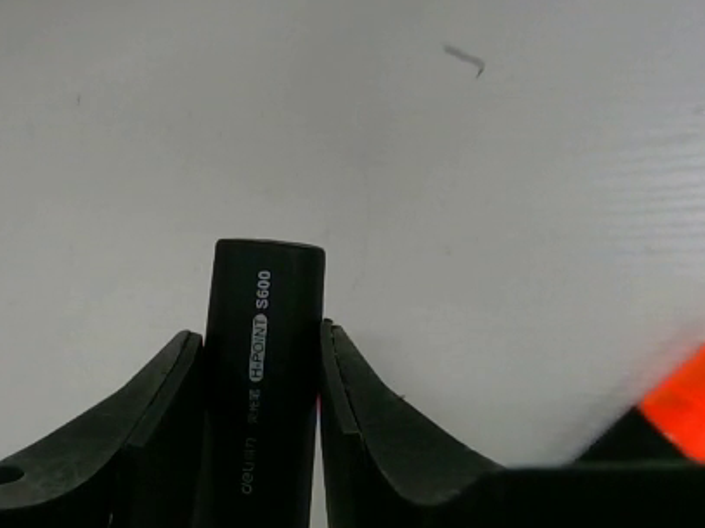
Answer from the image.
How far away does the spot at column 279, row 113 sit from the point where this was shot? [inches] 11.6 in
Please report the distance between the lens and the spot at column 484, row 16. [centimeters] 26.3 cm
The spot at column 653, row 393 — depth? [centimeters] 22.3 cm
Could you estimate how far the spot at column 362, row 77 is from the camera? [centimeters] 28.1 cm
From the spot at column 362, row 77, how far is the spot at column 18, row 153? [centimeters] 20.2 cm
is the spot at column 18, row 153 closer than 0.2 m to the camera no
